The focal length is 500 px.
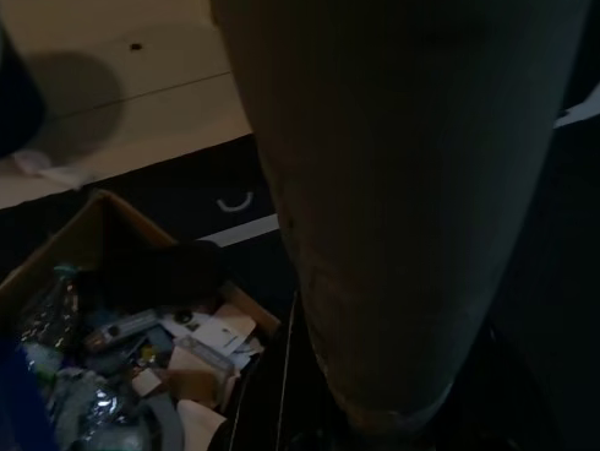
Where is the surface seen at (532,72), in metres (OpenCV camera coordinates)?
(0.021, -0.014, 0.042)

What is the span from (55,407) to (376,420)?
0.66 meters

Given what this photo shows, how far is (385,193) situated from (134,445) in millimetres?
657

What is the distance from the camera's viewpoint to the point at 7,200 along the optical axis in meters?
0.88

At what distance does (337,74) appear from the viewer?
0.142ft

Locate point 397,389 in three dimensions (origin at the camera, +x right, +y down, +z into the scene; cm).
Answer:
(1.2, 2.0, 6.2)

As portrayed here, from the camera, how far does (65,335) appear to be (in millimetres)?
647

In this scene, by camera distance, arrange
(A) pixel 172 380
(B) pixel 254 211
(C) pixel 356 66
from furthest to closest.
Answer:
(B) pixel 254 211
(A) pixel 172 380
(C) pixel 356 66

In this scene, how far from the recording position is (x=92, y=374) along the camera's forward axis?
2.078 ft

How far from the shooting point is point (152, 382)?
627 millimetres

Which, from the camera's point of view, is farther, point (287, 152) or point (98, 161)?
point (98, 161)

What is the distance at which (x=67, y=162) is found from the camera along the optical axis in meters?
0.92

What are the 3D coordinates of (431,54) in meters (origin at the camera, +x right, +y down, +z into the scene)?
(0.011, -0.015, 0.041)

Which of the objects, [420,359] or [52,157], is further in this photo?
[52,157]

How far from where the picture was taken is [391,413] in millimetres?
66

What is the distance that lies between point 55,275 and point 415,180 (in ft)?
2.37

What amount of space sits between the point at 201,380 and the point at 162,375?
0.162 feet

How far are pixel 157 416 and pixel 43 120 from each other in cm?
62.3

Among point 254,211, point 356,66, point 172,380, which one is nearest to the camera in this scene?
point 356,66

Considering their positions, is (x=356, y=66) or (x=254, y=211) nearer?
(x=356, y=66)

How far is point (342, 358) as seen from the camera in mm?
64

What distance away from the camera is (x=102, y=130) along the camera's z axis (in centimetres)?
94.7

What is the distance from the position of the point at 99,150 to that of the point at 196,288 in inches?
16.25
